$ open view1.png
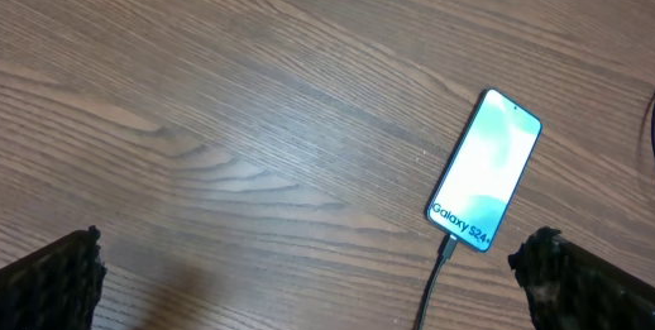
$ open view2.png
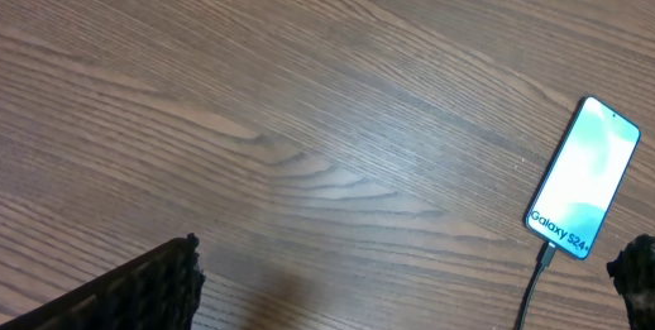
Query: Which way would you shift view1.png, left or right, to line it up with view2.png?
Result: right
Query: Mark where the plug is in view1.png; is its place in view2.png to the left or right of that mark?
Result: right
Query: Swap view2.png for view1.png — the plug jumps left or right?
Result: left
